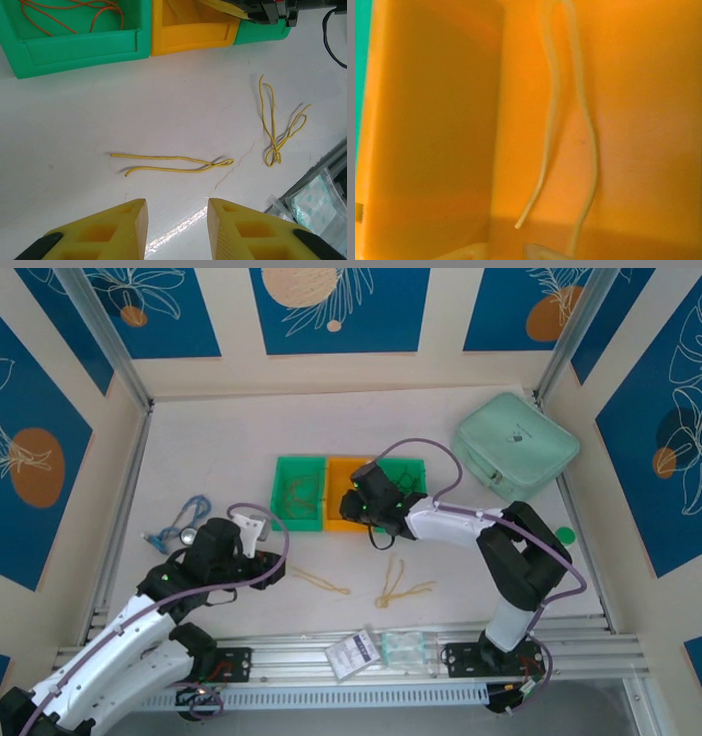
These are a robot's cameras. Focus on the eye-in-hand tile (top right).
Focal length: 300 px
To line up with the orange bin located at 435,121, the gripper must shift left.
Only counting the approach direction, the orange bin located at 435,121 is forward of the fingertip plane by 52 mm.
